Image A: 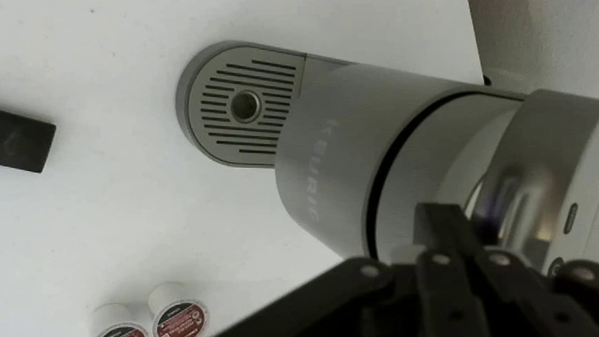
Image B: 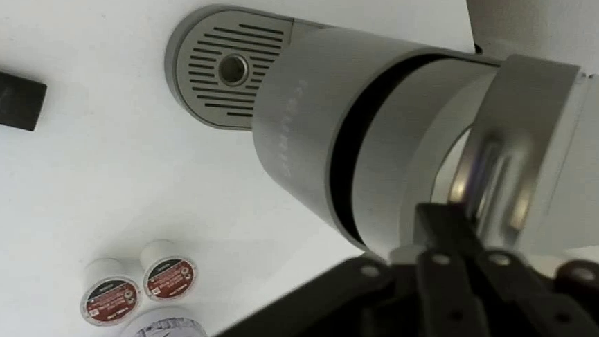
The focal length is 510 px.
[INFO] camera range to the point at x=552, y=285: 11.6 cm
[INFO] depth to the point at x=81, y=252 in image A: 44.7 cm
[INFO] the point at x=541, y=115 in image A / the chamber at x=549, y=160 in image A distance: 2.0 cm
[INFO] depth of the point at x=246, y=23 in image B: 47.4 cm
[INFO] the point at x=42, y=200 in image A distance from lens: 42.2 cm
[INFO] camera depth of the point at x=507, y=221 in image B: 16.8 cm
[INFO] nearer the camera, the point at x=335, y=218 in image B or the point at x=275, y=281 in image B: The point at x=335, y=218 in image B
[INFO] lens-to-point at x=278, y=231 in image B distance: 58.0 cm
